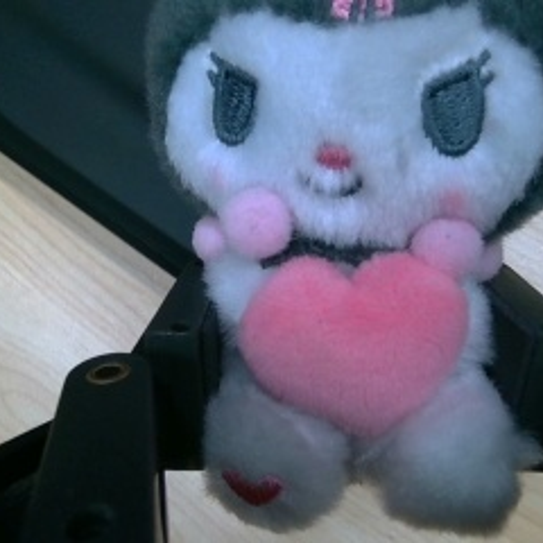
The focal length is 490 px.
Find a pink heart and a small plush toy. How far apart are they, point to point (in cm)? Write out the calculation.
Pink heart: pixel (351, 342), depth ≈ 7.3 cm
Small plush toy: pixel (374, 125), depth ≈ 7.2 cm
Gap in the image plane ≈ 3.2 cm
Depth gap = 7.3 − 7.2 = 0.1 cm
Straight-line distance = √(gap in the image plane² + depth gap²) = √(3.2² + 0.1²) = 3.2 cm
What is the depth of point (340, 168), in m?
0.074
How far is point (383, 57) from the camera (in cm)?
7.0
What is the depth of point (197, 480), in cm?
21.3
